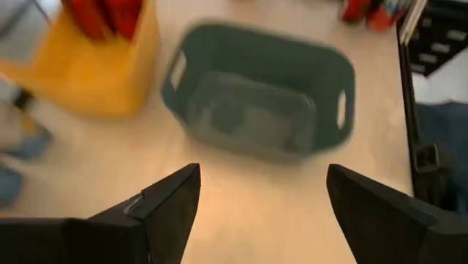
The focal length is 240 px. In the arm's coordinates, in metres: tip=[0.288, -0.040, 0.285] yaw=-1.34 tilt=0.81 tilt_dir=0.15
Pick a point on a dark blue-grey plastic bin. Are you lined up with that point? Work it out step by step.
Dark blue-grey plastic bin: pixel (256, 84)
Spot straight below the gripper: (228, 229)
Error right in the image ≈ 0.051 m
Error up in the image ≈ 0.270 m
Image right, in the arm's axes = (cos(yaw), sin(yaw)) = (cos(-1.34), sin(-1.34)) = (0.229, -0.973)
Image up, in the arm's axes = (-sin(yaw), cos(yaw)) = (0.973, 0.229)
Move = error right * image right + error up * image up = 0.051 * (0.229, -0.973) + 0.270 * (0.973, 0.229) = (0.274, 0.012) m
Goal = tip + move = (0.288, -0.040) + (0.274, 0.012) = (0.562, -0.028) m
Distance to move = sqrt(0.274^2 + 0.012^2) = 0.274 m
Lined up (within 0.02 m)? 0.274 >= 0.02, so no
